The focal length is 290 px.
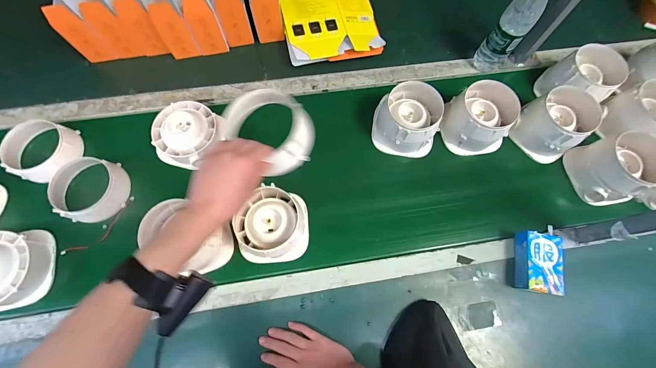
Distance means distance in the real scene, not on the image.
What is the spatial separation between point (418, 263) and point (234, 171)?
39.3 cm

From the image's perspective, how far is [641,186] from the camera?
54.0 cm

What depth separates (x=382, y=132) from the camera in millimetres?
626

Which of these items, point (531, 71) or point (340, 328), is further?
point (531, 71)

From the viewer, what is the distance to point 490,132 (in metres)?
0.574

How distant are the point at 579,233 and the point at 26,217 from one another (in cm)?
112.3

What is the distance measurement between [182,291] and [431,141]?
1.789ft

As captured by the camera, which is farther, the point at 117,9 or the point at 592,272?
the point at 592,272

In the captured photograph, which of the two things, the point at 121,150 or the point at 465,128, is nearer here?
the point at 465,128

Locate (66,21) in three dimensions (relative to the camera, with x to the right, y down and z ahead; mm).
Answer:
(-529, -328, 594)

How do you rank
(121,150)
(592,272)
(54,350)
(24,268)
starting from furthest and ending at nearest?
(592,272) → (121,150) → (24,268) → (54,350)

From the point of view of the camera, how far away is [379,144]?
0.658 m

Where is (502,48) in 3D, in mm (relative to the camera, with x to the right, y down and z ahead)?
(380, -295, 639)

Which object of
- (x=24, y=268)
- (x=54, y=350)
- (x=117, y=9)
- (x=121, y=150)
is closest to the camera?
(x=54, y=350)

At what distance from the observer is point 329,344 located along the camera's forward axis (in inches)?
19.75

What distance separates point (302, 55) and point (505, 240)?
577 millimetres

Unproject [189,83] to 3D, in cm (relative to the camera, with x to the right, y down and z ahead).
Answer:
(-33.0, -24.1, 69.8)

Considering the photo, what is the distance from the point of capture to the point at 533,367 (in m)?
0.537

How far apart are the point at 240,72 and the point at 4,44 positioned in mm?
558

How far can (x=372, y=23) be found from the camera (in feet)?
2.303

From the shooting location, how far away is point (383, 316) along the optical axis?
540 millimetres

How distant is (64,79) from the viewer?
2.267ft

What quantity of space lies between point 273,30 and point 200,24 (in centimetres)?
16.0
